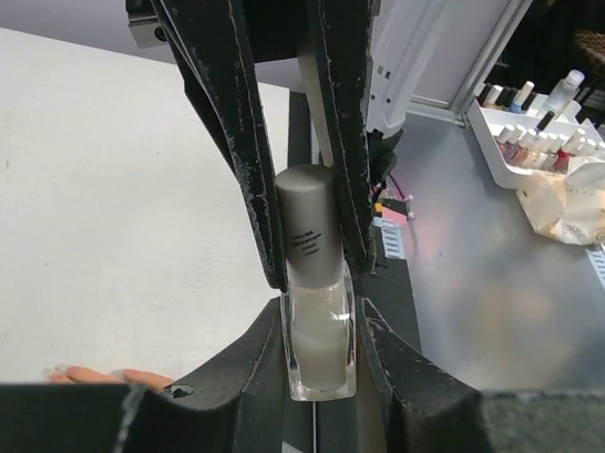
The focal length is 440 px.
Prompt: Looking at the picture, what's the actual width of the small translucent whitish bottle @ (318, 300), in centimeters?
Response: 1.8cm

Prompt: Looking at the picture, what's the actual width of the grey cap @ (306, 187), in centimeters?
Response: 1.4cm

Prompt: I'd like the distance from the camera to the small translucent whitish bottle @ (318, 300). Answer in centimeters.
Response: 11.8cm

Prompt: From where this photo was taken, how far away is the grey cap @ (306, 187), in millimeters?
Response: 106mm

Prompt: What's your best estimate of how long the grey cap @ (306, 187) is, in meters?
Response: 0.033m

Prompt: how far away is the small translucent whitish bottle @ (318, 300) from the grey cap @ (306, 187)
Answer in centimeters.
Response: 3.1cm

